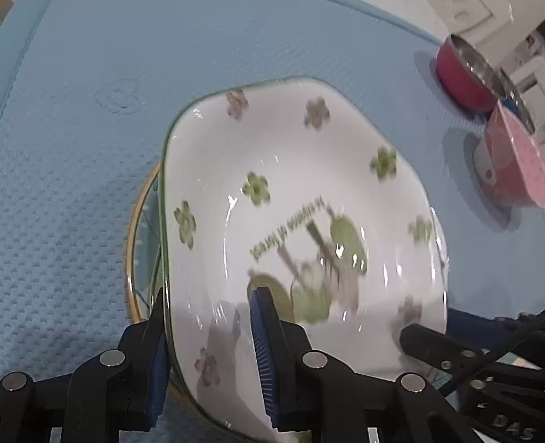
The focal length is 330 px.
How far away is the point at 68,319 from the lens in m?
0.134

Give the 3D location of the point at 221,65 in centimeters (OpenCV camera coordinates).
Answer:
(-3.6, -12.0, 23.1)

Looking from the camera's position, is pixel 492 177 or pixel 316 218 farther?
pixel 492 177

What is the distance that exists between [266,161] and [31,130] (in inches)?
5.74

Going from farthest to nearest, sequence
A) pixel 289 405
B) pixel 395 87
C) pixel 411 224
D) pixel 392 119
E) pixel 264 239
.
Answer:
pixel 395 87
pixel 392 119
pixel 411 224
pixel 264 239
pixel 289 405

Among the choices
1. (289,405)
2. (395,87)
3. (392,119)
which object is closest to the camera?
(289,405)

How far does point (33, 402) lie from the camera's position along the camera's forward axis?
0.054 metres

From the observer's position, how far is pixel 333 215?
15.7cm

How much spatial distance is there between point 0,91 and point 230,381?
226 mm

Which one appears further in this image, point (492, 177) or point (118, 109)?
point (492, 177)

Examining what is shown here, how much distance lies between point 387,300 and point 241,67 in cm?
19.7

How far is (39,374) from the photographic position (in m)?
0.118

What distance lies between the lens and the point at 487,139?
12.16 inches

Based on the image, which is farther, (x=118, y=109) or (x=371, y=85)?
(x=371, y=85)

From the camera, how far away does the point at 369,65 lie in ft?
1.037

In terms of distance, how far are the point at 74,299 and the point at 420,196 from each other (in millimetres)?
195

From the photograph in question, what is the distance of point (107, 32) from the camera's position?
7.92 inches

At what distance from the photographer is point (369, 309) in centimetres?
15.4

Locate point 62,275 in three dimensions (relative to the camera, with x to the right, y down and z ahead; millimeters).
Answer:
(-105, 28, 140)

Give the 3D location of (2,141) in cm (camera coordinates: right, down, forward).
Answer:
(-16.0, -4.9, 14.4)

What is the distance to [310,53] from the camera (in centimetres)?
28.1

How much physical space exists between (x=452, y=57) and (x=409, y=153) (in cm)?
19.0

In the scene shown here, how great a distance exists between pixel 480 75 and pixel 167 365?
0.522 m
